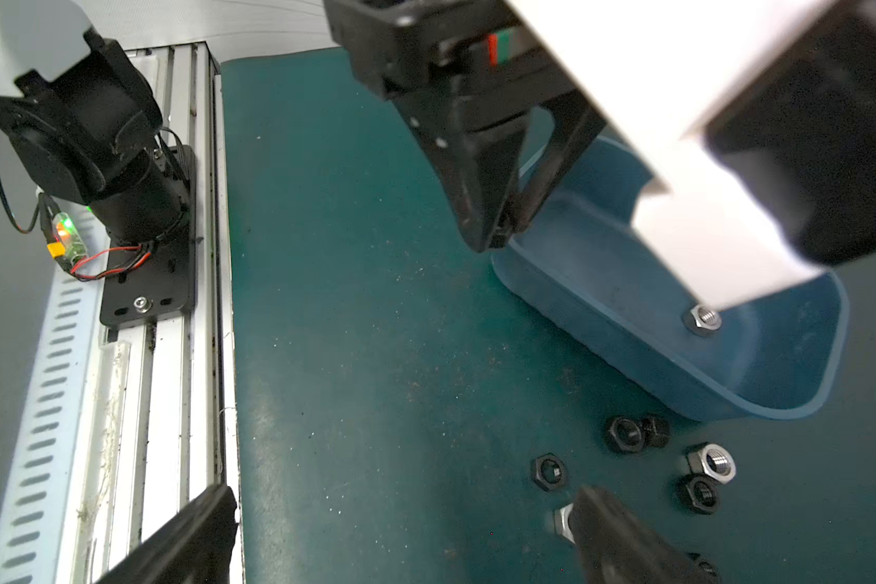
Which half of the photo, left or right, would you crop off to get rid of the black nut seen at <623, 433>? Right
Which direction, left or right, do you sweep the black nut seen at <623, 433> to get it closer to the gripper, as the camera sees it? Left
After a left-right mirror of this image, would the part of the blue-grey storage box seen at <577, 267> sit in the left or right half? Left
